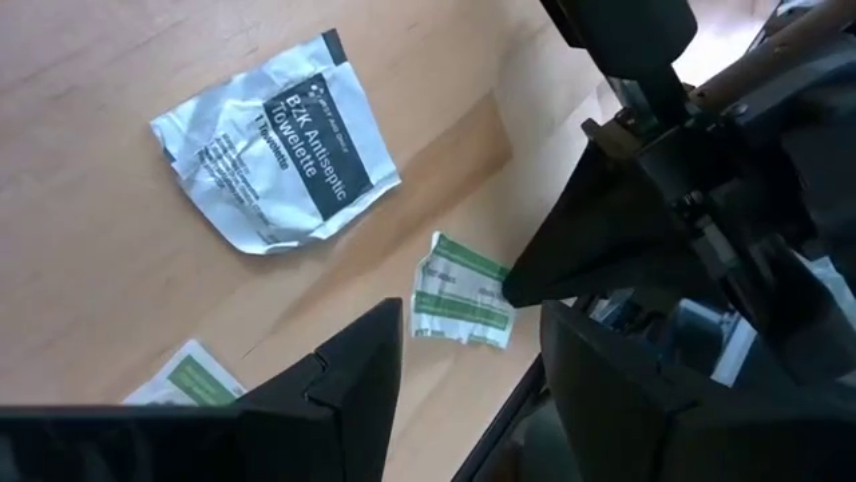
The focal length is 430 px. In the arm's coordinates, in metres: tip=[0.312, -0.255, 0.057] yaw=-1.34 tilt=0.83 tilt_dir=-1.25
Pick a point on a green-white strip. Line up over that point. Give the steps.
Green-white strip: at (450, 249)
Where the gripper would land: (355, 277)
Error right in the image ≈ 0.042 m
Error up in the image ≈ 0.000 m
Image right, in the arm's axes = (cos(yaw), sin(yaw)) = (cos(-1.34), sin(-1.34)) = (0.229, -0.973)
Image up, in the arm's axes = (-sin(yaw), cos(yaw)) = (0.973, 0.229)
Move = error right × image right + error up × image up = 0.042 × (0.229, -0.973) + 0.000 × (0.973, 0.229) = (0.010, -0.041) m
Goal = tip + move = (0.312, -0.255) + (0.010, -0.041) = (0.322, -0.296) m
Length of the move = √(0.010² + (-0.041)²) = 0.042 m
Already lined up (within 0.02 m)? 0.042 ≥ 0.02, so no
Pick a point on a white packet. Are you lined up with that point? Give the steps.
White packet: at (272, 141)
Where the gripper would land: (355, 277)
Error right in the image ≈ -0.025 m
Error up in the image ≈ 0.044 m
Image right, in the arm's axes = (cos(yaw), sin(yaw)) = (cos(-1.34), sin(-1.34)) = (0.229, -0.973)
Image up, in the arm's axes = (-sin(yaw), cos(yaw)) = (0.973, 0.229)
Move = error right × image right + error up × image up = -0.025 × (0.229, -0.973) + 0.044 × (0.973, 0.229) = (0.037, 0.034) m
Goal = tip + move = (0.312, -0.255) + (0.037, 0.034) = (0.349, -0.221) m
Length of the move = √(0.037² + 0.034²) = 0.050 m
Lined up (within 0.02 m)? 0.050 ≥ 0.02, so no
